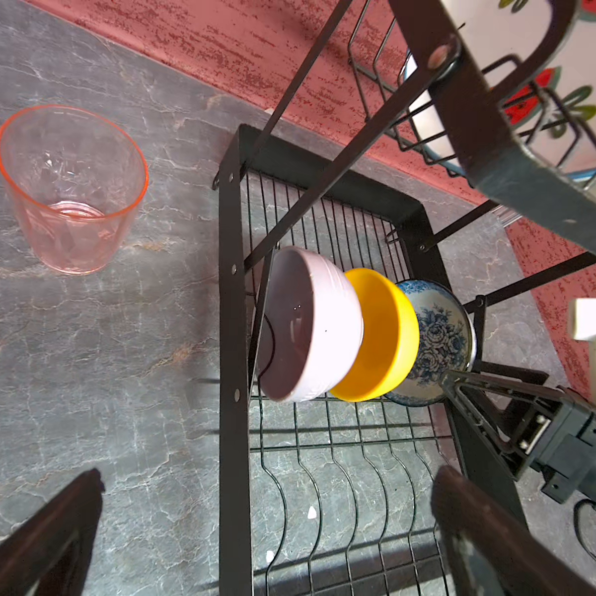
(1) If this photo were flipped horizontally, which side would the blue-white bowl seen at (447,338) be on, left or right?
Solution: left
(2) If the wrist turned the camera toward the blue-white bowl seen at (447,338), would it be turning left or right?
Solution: right
